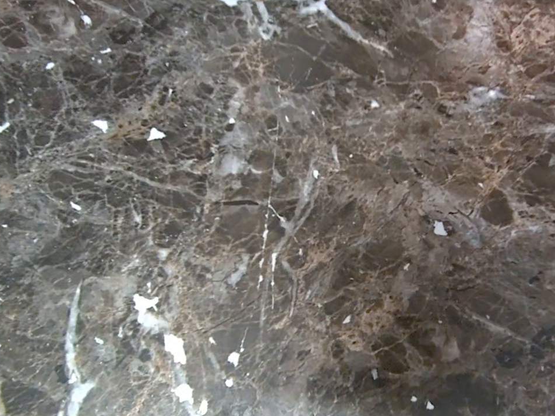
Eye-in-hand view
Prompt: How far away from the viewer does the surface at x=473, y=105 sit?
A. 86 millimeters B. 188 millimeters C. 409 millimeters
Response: B

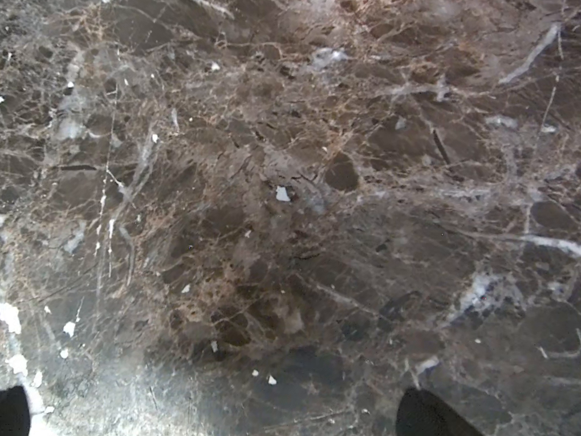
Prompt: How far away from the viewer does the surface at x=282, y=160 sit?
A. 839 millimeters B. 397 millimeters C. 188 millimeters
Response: C

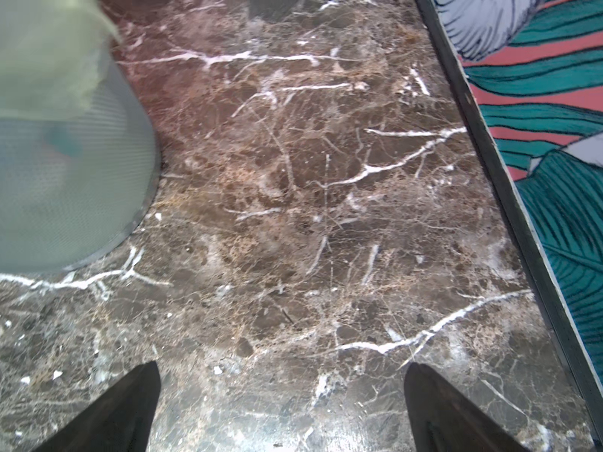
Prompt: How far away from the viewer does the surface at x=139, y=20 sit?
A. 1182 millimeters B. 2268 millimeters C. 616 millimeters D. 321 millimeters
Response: D

